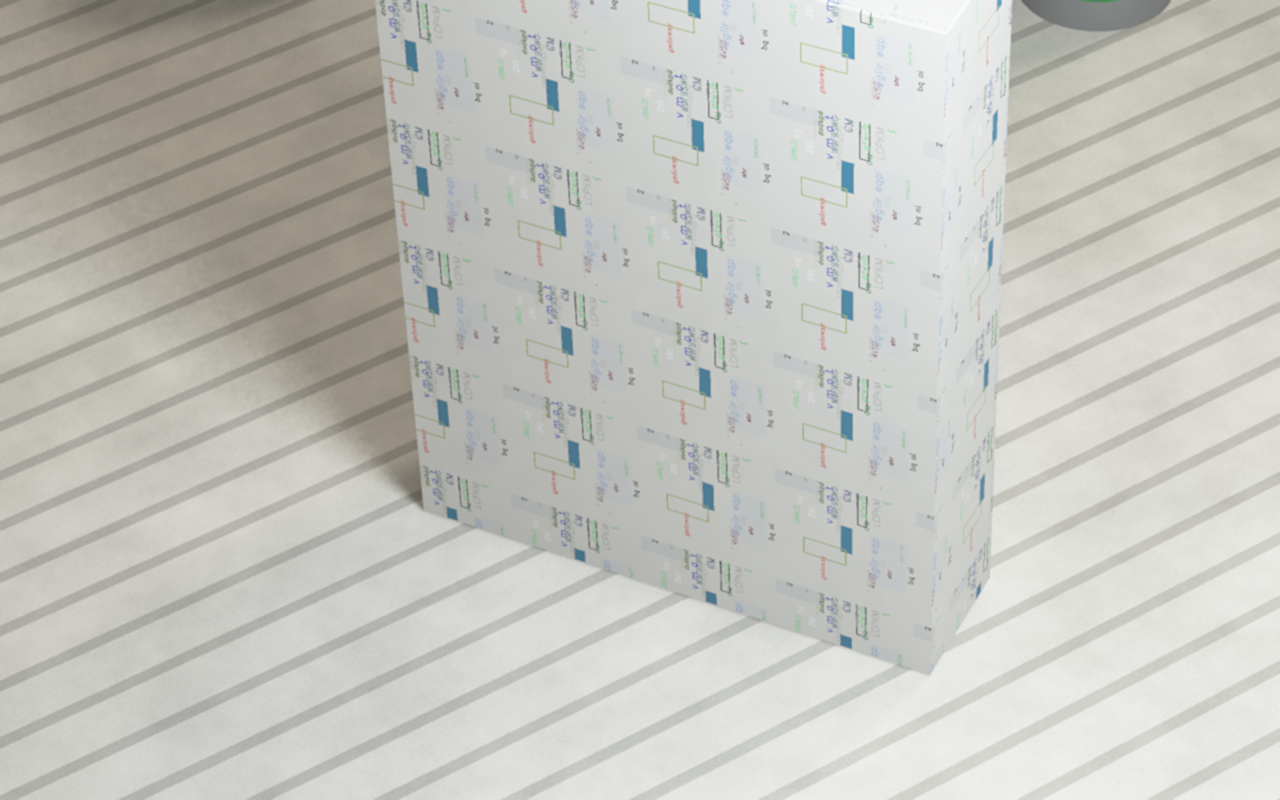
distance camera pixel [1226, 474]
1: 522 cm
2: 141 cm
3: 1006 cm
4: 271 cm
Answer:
2
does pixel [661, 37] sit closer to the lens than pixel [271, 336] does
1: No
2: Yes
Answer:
2
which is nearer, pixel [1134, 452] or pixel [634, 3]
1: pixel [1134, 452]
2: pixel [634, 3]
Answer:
2
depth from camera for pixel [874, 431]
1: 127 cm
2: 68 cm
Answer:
1
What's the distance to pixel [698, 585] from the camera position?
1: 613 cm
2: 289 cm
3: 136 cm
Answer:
3
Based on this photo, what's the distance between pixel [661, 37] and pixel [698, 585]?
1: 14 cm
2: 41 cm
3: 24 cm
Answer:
3
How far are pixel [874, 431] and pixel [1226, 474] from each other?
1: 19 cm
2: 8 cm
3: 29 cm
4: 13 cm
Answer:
1
